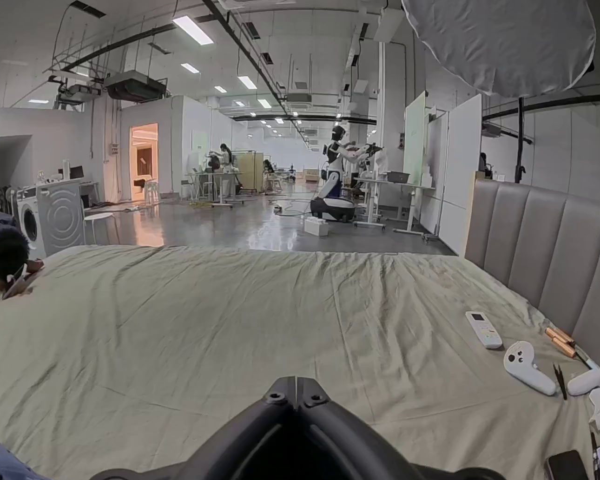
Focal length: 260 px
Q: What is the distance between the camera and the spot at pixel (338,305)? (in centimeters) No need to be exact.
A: 62 cm
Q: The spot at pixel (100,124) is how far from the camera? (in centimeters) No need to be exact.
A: 553 cm
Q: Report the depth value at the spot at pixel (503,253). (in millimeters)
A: 733 mm
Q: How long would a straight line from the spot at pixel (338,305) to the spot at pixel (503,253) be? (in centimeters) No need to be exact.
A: 63 cm
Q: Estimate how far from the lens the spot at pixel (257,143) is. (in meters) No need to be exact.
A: 7.09 m
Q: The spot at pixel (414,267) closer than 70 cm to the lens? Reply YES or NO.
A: NO
